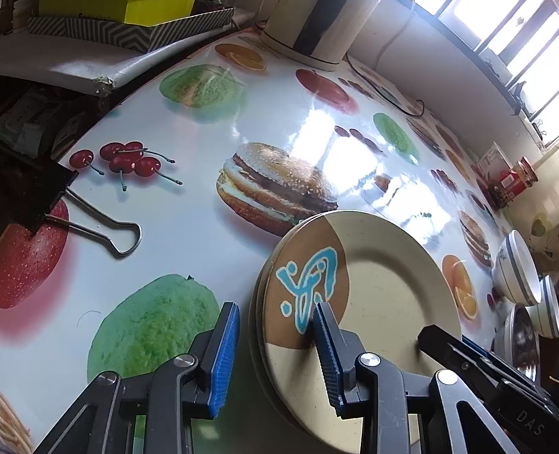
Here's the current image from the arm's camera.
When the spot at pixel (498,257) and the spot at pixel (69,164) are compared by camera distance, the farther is the spot at pixel (498,257).
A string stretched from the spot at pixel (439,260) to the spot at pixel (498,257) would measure 0.140m.
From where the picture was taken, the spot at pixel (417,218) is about 0.253m away.
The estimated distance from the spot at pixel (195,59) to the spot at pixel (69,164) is 0.195m.
